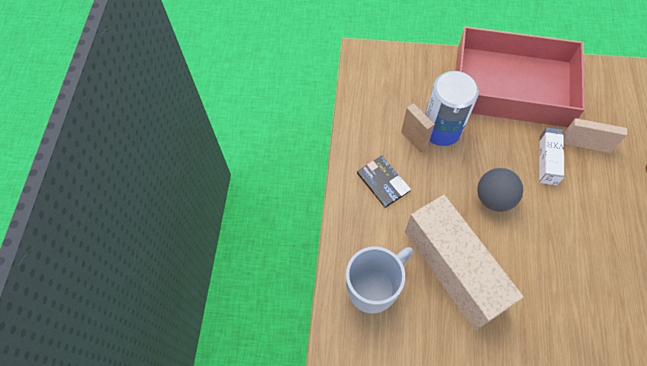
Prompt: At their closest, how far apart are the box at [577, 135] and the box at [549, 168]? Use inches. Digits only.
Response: 0.3

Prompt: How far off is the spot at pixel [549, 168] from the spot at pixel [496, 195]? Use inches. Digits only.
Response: 4.5

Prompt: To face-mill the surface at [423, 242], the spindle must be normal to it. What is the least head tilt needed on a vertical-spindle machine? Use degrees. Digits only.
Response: 90

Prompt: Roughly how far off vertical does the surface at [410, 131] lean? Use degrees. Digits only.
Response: 0

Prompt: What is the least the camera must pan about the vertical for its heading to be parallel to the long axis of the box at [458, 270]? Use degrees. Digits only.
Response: 29

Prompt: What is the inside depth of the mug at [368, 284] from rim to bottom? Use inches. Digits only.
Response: 3.2

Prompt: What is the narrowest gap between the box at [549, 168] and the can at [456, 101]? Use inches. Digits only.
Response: 5.0

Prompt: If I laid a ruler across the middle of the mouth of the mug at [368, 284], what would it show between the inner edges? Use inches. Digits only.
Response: 2.8

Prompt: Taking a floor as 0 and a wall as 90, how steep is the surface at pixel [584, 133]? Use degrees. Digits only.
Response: 90

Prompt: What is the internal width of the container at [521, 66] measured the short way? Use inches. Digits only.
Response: 5.2

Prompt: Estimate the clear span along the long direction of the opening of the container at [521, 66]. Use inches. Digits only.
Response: 7.6

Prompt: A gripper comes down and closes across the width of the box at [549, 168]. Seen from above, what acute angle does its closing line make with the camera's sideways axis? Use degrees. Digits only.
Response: 12

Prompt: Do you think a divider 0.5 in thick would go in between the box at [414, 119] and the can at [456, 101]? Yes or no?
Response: no

